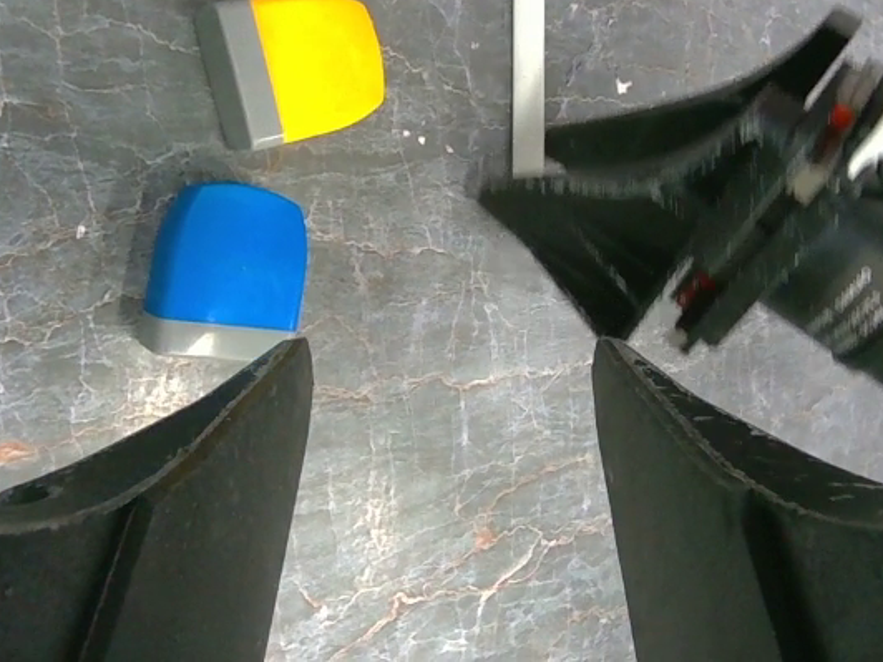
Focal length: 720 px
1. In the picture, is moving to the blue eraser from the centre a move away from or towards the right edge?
away from
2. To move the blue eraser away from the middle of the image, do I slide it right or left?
left
